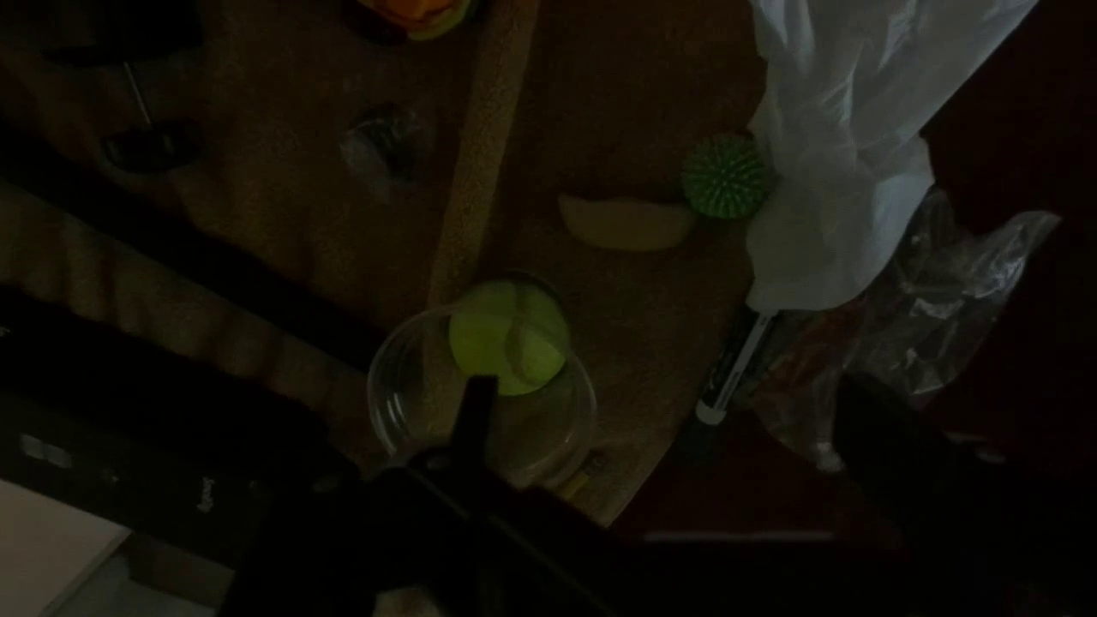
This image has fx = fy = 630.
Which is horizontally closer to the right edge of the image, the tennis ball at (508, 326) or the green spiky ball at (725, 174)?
the green spiky ball

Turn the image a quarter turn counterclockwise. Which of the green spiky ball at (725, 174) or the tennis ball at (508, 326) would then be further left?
the green spiky ball

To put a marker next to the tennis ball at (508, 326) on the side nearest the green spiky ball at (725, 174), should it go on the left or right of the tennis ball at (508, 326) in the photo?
right

